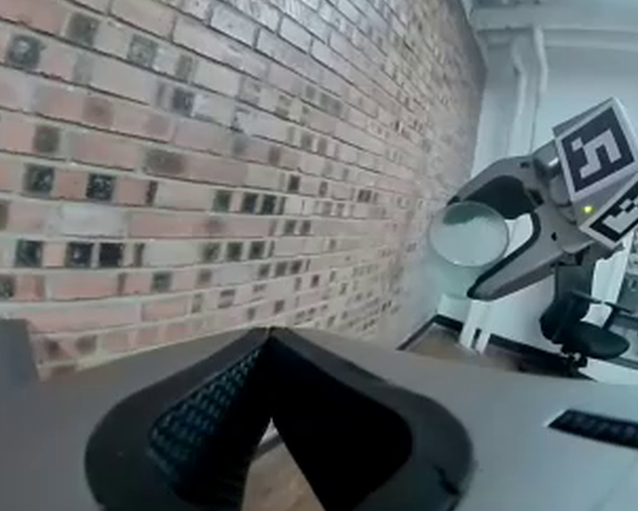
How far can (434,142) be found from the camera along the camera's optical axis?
5.330 ft

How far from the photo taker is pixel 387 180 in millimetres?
1272

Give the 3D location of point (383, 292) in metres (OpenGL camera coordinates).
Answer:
(0.317, -0.187, -1.625)

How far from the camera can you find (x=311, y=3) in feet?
2.074

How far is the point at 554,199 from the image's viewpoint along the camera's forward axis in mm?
241

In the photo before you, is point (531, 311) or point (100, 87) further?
point (531, 311)

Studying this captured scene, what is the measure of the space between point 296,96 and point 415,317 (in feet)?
6.439

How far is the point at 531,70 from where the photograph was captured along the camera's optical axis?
1.993 metres

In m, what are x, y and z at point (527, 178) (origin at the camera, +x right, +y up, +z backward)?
(0.197, 0.062, -0.273)

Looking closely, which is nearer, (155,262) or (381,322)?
(155,262)

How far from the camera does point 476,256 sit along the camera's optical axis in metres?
0.285

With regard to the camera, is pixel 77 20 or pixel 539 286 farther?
pixel 539 286

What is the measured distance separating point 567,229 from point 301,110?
2.171 feet

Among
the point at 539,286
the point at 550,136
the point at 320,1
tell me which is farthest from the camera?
the point at 539,286

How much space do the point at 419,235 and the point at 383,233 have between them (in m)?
0.523

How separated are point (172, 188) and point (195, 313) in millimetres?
301

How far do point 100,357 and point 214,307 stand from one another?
27.4cm

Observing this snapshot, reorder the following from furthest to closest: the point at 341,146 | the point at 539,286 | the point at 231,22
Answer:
the point at 539,286 > the point at 341,146 > the point at 231,22

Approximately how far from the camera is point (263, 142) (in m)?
0.679

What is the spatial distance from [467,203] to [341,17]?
74.7 centimetres

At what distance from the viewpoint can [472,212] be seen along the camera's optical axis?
308mm

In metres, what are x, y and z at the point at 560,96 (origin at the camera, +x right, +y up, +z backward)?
(1.954, 1.105, -2.024)

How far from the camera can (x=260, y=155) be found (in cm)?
69.0
